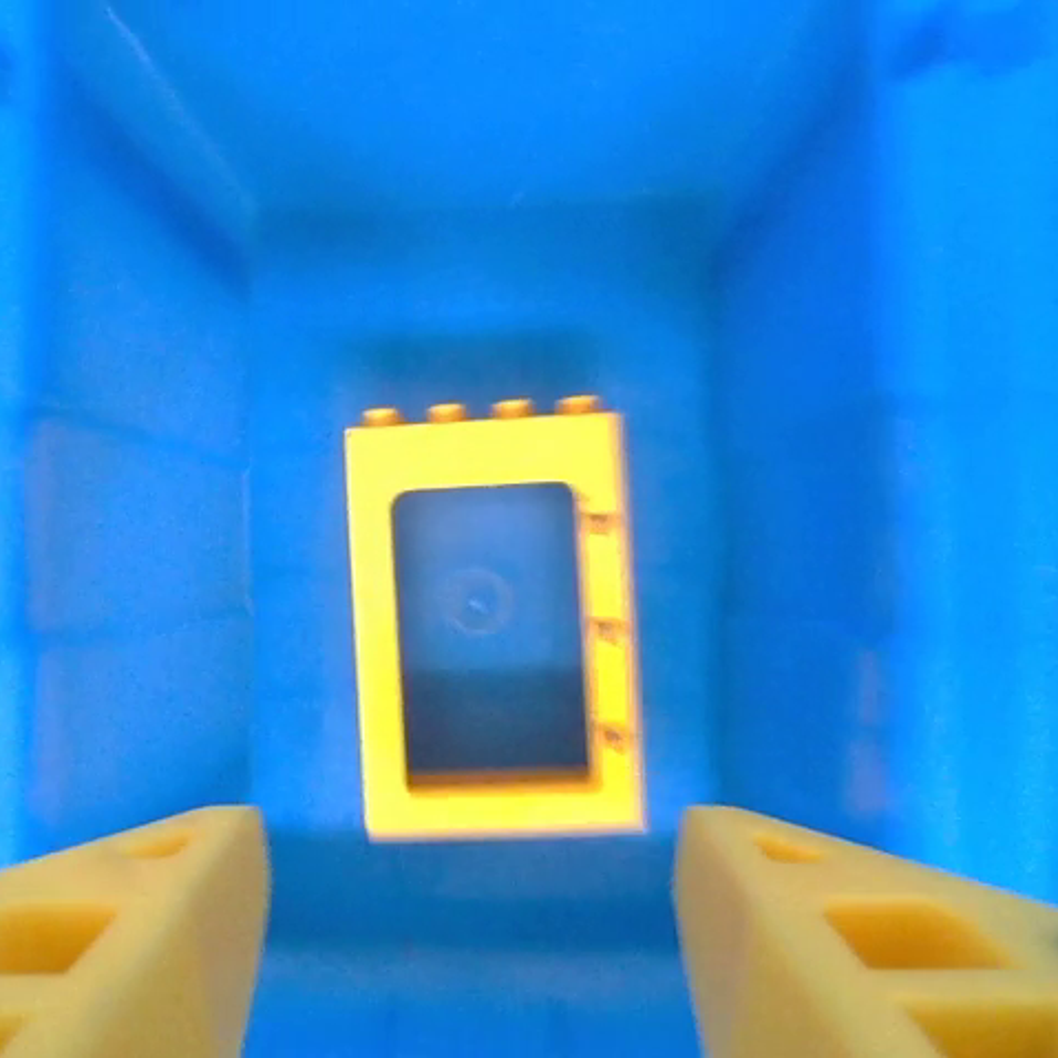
### More than 100 millimetres wide: is that true of the orange frame lego? Reply YES or NO.
NO

### What is the length of the orange frame lego at its widest or tallest, whichever is longer in mm? Roughly is fine. Just the number.
96

